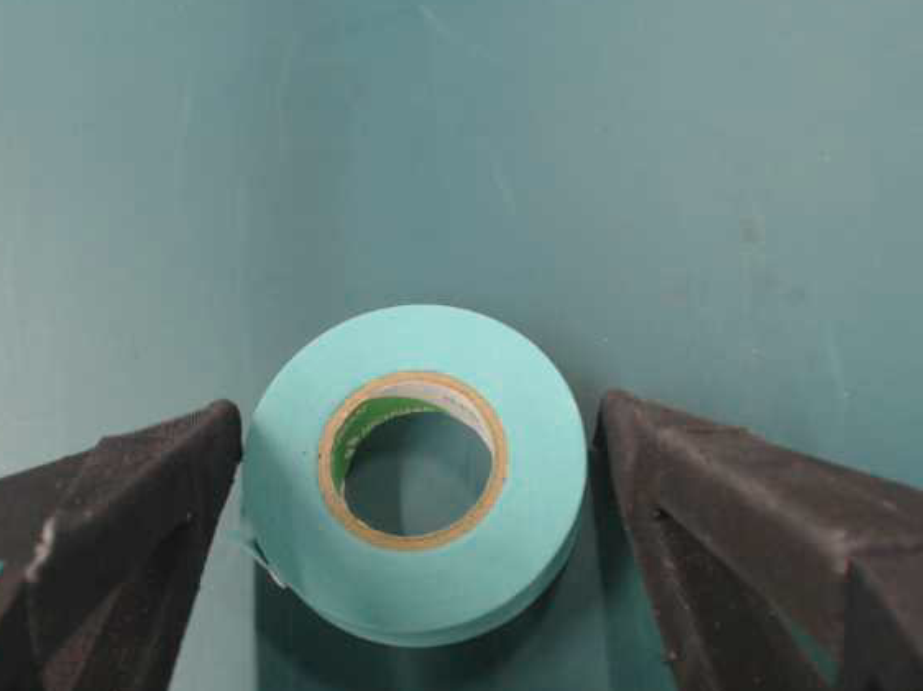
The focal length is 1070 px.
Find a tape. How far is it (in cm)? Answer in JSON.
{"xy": [450, 585], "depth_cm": 15.5}
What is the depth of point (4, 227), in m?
0.21
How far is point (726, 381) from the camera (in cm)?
17.4
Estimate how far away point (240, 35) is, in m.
0.22
